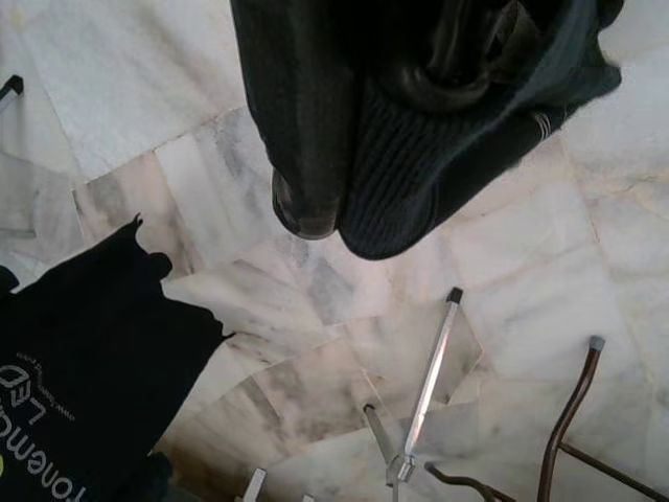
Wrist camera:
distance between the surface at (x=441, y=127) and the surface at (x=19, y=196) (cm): 125.1
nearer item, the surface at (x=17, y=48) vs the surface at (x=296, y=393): surface at (x=17, y=48)
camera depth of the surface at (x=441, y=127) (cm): 8.8
